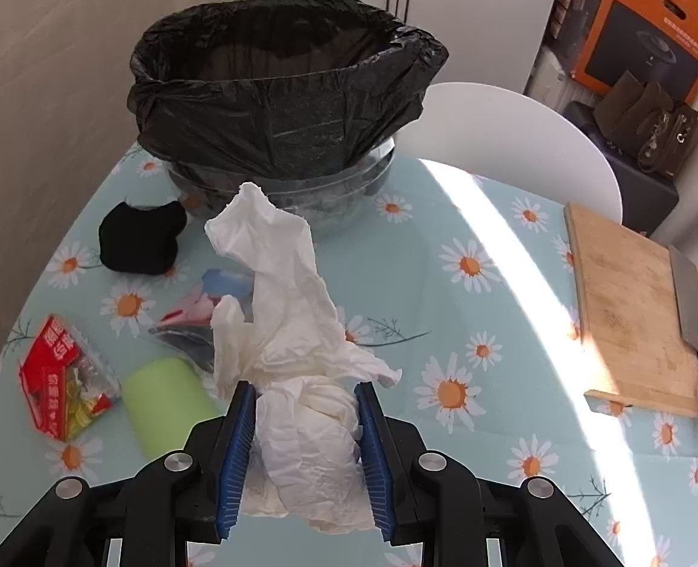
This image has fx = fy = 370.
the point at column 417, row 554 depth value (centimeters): 22.7
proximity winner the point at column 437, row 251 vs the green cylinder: green cylinder
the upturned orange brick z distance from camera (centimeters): not in the image
